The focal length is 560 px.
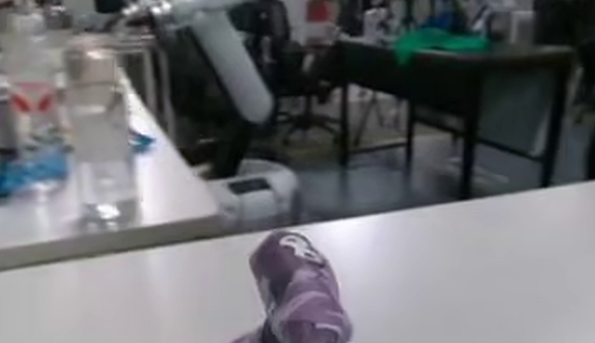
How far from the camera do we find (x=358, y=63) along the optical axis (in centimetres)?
298.9

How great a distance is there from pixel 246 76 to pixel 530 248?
1798 millimetres

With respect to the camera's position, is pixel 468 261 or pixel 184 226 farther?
pixel 184 226

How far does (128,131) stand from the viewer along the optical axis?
63.8cm

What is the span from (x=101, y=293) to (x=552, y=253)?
1.395 ft

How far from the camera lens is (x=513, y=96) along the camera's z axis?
2.52 meters

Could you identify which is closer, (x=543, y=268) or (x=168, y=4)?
(x=543, y=268)

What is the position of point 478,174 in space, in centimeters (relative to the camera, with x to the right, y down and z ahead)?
(102.3, 2.0, 319.8)

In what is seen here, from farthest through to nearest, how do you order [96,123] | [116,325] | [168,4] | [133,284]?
[168,4], [96,123], [133,284], [116,325]

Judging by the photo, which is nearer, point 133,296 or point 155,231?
point 133,296

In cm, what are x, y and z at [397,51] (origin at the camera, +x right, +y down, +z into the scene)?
(46.2, -55.1, 266.0)

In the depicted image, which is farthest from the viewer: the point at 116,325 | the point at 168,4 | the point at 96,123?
the point at 168,4

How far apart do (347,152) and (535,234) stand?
283.7cm

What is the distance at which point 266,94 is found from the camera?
232.2 cm

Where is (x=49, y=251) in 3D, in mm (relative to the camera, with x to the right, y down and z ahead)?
(-264, 85, 574)

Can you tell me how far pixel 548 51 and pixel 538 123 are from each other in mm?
352

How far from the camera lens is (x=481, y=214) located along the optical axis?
637mm

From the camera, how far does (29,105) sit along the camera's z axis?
2.338 feet

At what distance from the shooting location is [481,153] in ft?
11.74

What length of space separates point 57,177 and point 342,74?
2.57 meters

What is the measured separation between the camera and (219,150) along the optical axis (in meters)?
2.45

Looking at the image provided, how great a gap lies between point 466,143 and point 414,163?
3.626 feet

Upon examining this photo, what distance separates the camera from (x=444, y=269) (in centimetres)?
51.1
